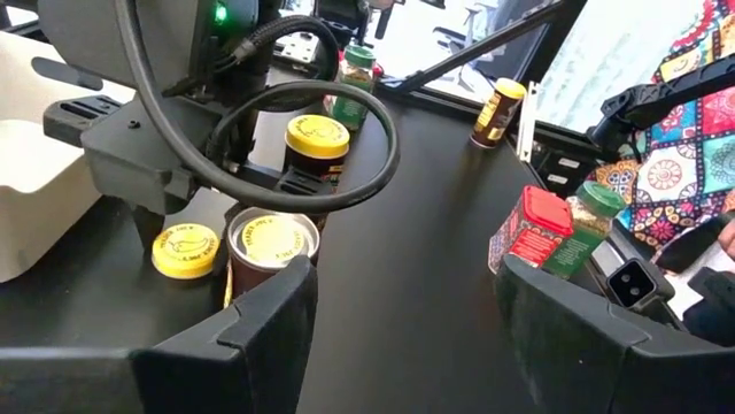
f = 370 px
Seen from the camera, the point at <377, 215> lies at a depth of 40.4 cm.
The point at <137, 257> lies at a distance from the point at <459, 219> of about 32.9 cm.
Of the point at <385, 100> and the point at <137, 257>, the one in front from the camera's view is the point at <137, 257>.
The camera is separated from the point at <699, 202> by 183.9 cm.
